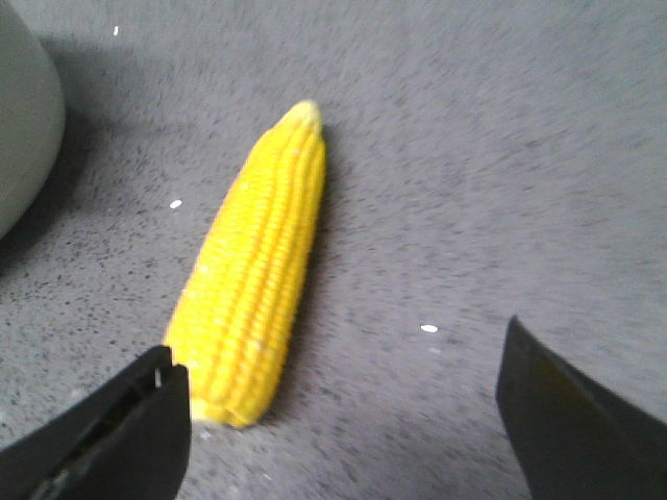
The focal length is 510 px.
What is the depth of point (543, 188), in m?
0.284
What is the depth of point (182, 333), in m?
0.210
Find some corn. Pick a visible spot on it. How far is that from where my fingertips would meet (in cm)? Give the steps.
Where the fingertips would meet: at (343, 378), depth ≈ 11.7 cm
Corn: at (227, 332), depth ≈ 20.8 cm
Ahead = object depth - fingertip depth = 20.8 - 11.7 = 9.1 cm
Right of the fingertips ≈ -4.5 cm
Down from the fingertips ≈ 0.7 cm
Distance = √(ahead² + right² + down²) = √(9.1² + (-4.5)² + 0.7²) = 10.2 cm
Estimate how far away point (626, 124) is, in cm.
30.3
